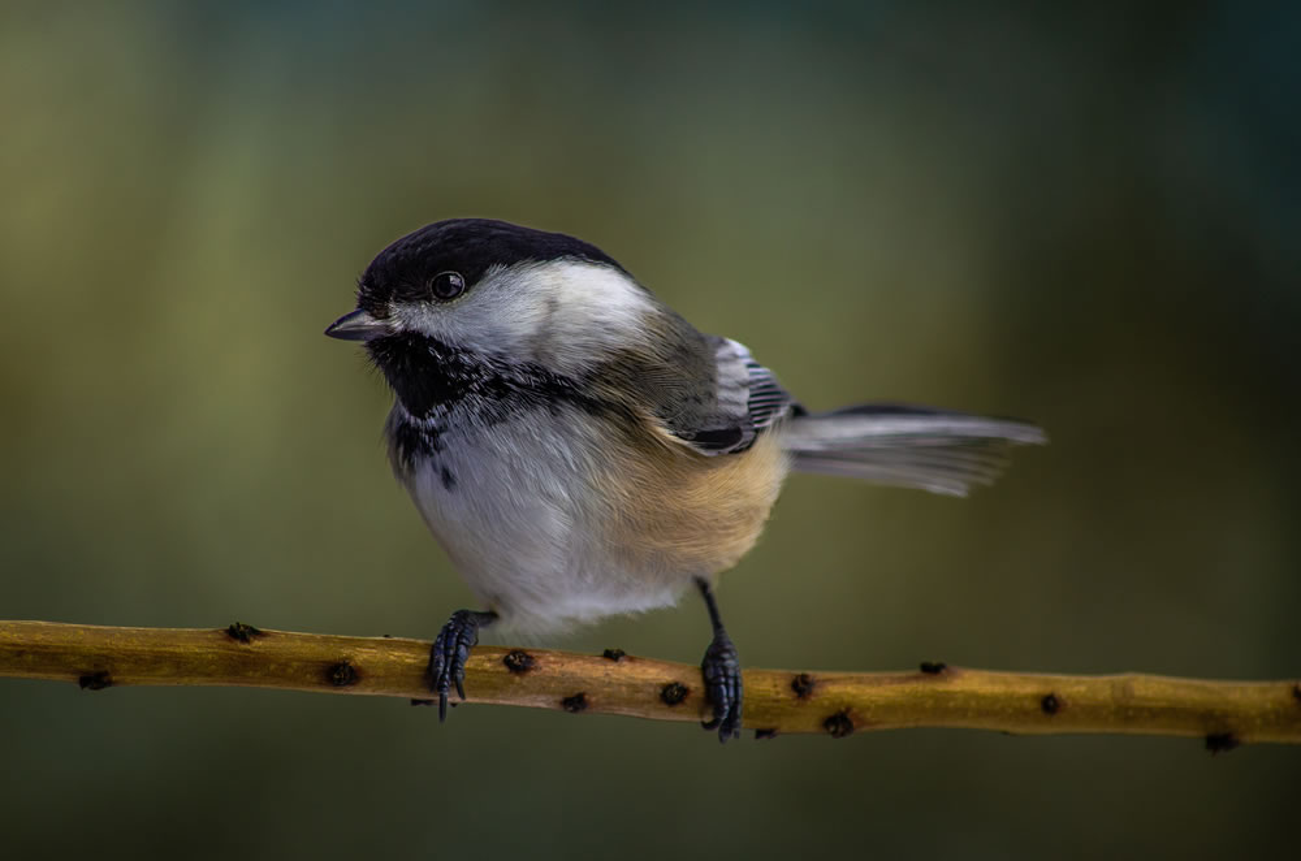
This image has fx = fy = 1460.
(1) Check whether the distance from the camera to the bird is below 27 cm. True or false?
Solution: true
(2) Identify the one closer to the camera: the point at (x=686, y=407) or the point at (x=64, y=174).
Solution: point at (x=686, y=407)
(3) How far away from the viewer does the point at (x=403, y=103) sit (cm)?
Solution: 30.2
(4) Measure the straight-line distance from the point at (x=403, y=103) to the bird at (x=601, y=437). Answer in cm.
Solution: 12.4
